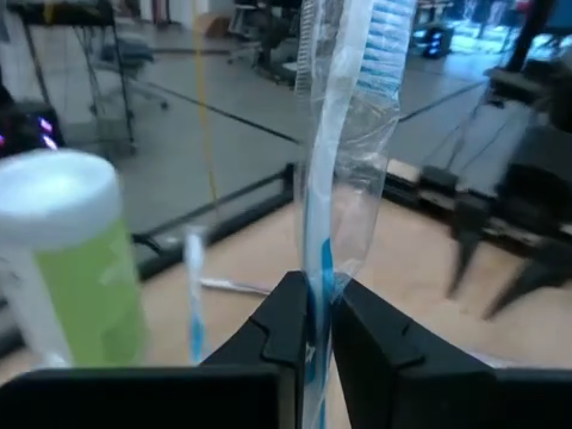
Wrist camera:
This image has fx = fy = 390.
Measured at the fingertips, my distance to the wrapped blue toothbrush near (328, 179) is 3.2 centimetres.
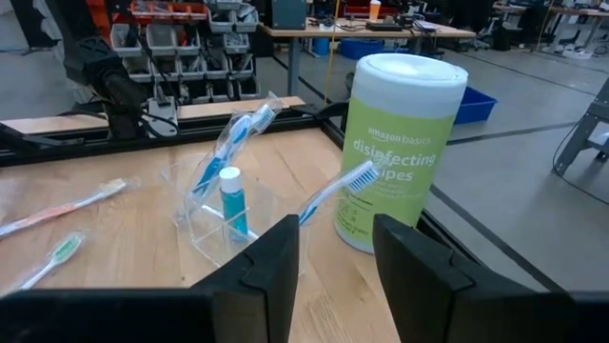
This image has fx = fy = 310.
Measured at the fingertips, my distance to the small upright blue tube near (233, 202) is 24.3 centimetres.
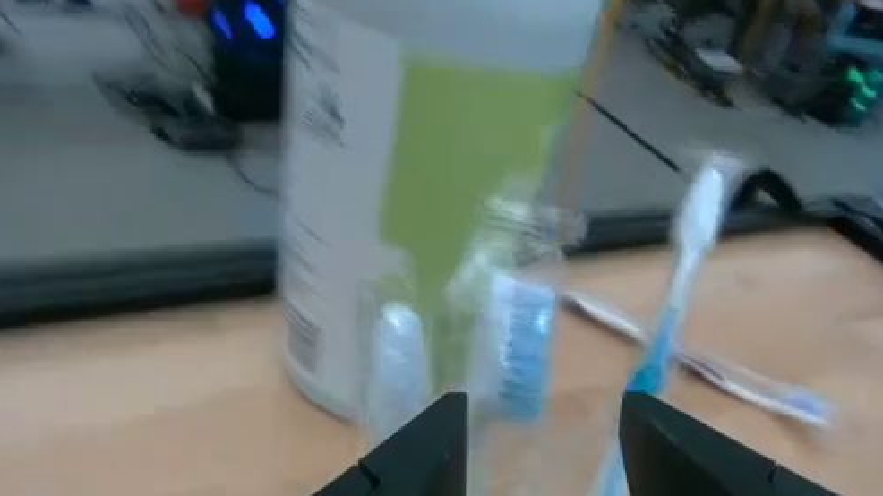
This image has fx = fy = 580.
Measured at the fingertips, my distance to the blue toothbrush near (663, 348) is 12.3 centimetres.
